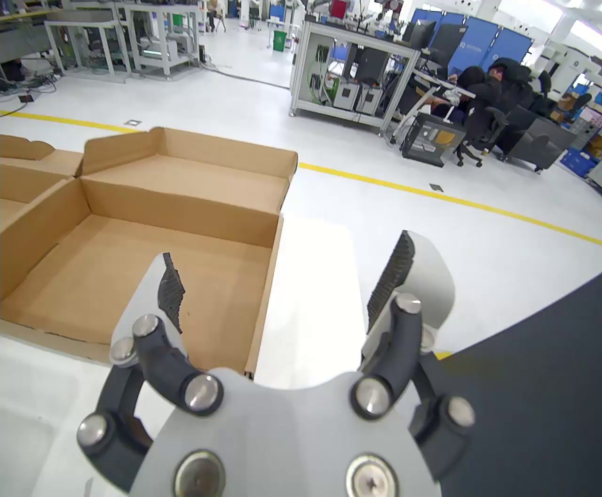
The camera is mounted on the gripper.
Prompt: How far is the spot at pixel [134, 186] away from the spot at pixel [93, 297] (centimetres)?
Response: Approx. 16.2 cm

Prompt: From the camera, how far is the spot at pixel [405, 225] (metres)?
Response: Approx. 1.584 m

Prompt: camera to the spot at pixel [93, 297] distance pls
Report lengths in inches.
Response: Approx. 10.7 in

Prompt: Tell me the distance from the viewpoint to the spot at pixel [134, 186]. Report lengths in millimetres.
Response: Approx. 330 mm

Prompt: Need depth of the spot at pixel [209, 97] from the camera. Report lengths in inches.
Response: Approx. 99.5 in

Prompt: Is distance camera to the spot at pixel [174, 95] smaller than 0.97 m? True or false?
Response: False

